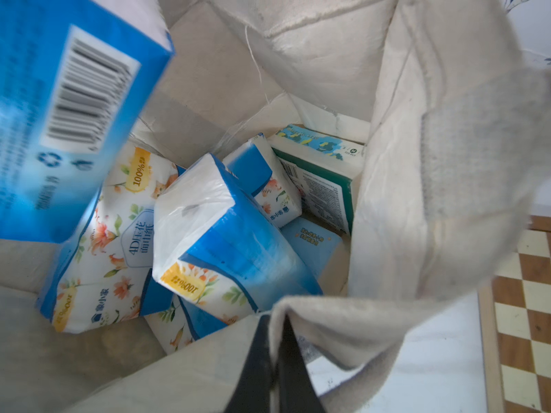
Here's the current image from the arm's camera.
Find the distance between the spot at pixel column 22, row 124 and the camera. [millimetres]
76 millimetres

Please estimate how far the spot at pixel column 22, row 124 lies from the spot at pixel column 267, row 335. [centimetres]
10.6 centimetres

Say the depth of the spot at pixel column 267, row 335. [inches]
3.2 inches

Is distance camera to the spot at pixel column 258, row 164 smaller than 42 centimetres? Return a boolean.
true

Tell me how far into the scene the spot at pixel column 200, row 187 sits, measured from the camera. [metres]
0.156 metres

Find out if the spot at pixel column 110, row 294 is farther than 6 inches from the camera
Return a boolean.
true

